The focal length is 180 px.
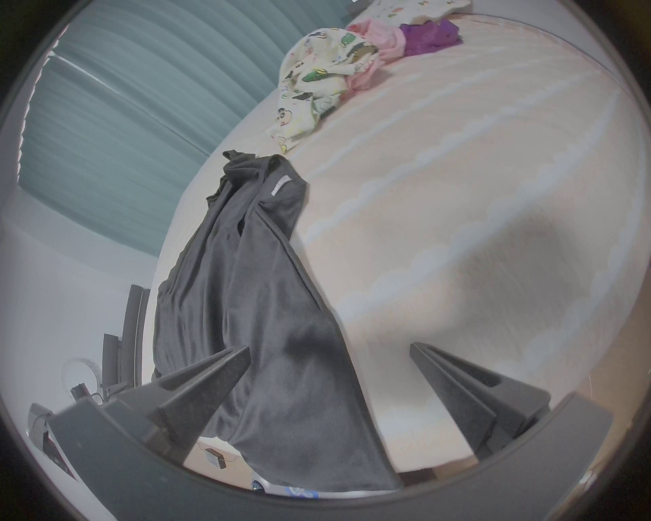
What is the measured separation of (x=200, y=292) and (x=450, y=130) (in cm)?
37.2

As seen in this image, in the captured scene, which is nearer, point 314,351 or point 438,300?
point 438,300

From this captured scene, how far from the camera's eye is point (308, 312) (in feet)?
0.395

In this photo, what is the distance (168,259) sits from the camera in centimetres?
54.2

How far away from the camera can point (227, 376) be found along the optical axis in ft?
0.218

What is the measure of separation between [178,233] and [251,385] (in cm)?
70.1

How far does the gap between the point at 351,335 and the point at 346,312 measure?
0.016 metres

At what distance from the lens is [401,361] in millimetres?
86

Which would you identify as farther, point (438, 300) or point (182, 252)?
point (182, 252)

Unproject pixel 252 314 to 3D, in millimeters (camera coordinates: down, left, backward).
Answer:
(49, 65, -148)

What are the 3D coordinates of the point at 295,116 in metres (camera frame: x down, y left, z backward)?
(-0.217, 0.045, -0.216)

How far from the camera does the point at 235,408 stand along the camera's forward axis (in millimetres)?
124

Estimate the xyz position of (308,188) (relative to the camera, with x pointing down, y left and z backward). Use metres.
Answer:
(-0.079, 0.018, -0.184)

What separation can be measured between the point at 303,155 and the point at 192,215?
51.6cm

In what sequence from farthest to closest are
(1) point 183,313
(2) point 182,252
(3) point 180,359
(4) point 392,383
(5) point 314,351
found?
(2) point 182,252
(1) point 183,313
(3) point 180,359
(5) point 314,351
(4) point 392,383

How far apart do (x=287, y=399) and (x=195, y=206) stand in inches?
26.72

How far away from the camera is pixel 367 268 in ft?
0.384

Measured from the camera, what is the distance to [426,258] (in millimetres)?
98

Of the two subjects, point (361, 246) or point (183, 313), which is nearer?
point (361, 246)

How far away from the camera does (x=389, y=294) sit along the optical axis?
103 millimetres

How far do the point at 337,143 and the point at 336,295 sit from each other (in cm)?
17.7

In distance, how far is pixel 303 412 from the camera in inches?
3.80

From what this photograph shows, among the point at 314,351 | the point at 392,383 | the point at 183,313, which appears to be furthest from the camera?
the point at 183,313
